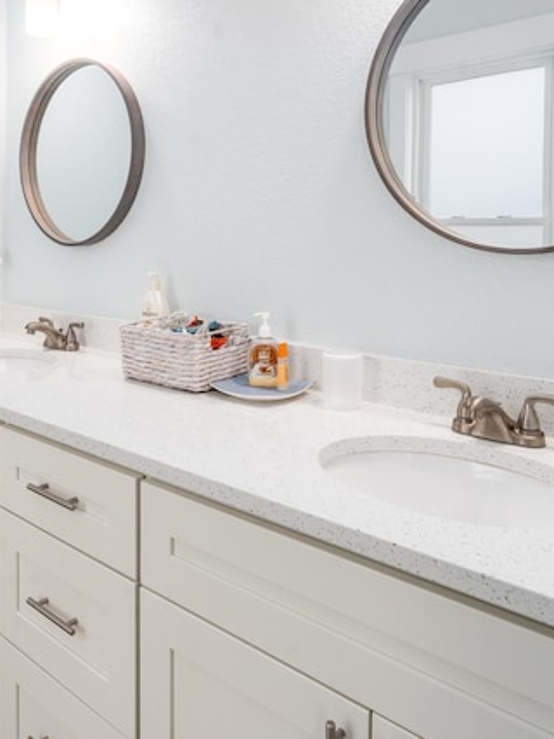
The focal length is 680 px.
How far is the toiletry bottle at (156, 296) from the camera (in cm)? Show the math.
Edges: (152, 271), (155, 320)
Actual span ≈ 12.7 cm
Apparent span = √((155 - 152)² + (320 - 271)²) = 49 px
Depth = focal length · actual span / apparent span = 680 · 12.7 / 49 = 176.2 cm
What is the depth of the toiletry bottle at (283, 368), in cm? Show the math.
Edges: (283, 341), (282, 389)
Actual span ≈ 10.4 cm
Apparent span = √((283 - 282)² + (389 - 341)²) = 48 px
Depth = focal length · actual span / apparent span = 680 · 10.4 / 48 = 147.3 cm
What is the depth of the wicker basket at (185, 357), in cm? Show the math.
Edges: (120, 341), (249, 364)
Actual span ≈ 29.7 cm
Apparent span = √((249 - 120)² + (364 - 341)²) = 131 px
Depth = focal length · actual span / apparent span = 680 · 29.7 / 131 = 154.2 cm
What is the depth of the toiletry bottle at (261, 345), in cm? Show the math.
Edges: (263, 311), (263, 388)
Actual span ≈ 16.7 cm
Apparent span = 388 - 311 = 77 px
Depth = focal length · actual span / apparent span = 680 · 16.7 / 77 = 147.5 cm
